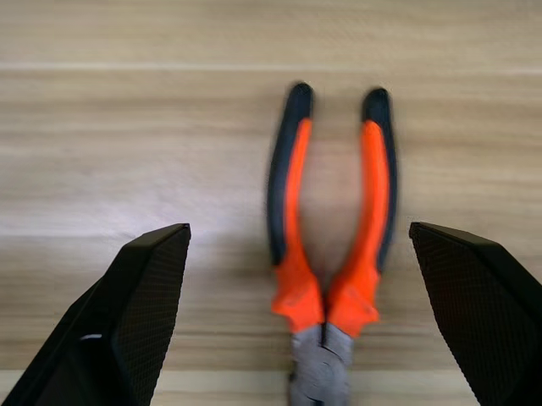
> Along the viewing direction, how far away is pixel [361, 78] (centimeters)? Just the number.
16.6
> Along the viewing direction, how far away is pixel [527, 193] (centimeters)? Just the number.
16.0
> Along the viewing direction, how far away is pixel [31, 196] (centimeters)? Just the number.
15.4
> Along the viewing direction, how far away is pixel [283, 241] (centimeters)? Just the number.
14.0
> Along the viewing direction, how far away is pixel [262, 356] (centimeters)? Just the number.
15.2
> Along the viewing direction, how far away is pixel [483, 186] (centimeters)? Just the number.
15.9
